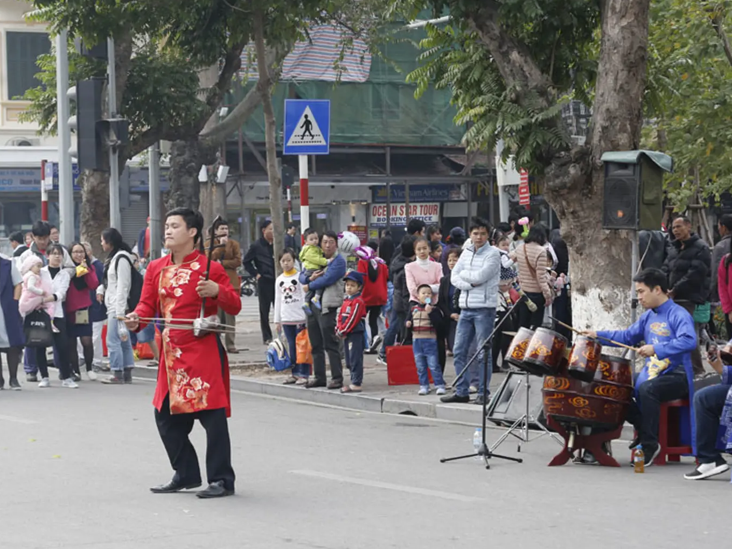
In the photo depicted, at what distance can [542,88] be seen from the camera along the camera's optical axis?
13689mm

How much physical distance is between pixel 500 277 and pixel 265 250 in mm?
6007

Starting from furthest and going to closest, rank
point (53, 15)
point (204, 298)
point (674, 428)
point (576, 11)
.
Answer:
point (53, 15)
point (576, 11)
point (674, 428)
point (204, 298)

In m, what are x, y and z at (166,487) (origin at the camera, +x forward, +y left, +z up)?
(8.90, 1.32, -1.40)

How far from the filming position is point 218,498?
872 centimetres

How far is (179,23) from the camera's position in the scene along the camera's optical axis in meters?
19.8

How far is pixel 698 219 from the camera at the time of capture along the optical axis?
24050 millimetres

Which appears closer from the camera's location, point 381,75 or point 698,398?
point 698,398

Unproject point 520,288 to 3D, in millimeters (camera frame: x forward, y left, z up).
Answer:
(15978, -1826, -165)

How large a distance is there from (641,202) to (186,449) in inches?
211

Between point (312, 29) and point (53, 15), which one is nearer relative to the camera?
point (53, 15)

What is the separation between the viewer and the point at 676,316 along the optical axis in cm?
1016

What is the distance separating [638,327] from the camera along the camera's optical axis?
409 inches

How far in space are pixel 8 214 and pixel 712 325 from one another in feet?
78.7

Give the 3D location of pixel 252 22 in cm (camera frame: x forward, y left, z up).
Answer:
(1910, 160, 355)

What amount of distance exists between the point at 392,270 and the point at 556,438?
7.02 meters

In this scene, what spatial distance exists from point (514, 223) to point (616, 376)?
939cm

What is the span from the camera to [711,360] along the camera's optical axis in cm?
967

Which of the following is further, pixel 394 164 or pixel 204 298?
pixel 394 164

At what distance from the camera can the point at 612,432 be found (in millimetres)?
10208

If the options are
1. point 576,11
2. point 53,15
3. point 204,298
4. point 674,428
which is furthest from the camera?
point 53,15

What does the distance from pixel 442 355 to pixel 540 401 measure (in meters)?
4.05

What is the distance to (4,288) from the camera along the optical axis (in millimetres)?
16102
